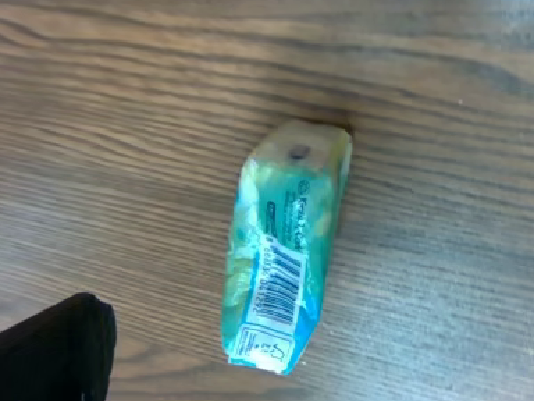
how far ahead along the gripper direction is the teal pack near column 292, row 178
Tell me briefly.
Close to 4.3cm.
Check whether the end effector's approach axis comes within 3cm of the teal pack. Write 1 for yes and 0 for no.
1
